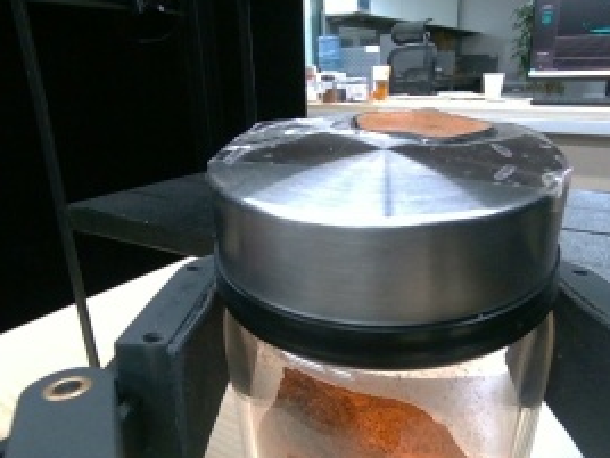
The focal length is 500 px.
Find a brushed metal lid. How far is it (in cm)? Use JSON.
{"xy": [390, 229], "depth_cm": 6.1}
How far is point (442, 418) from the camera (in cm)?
7.1
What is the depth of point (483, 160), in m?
0.076
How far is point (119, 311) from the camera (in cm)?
48.2
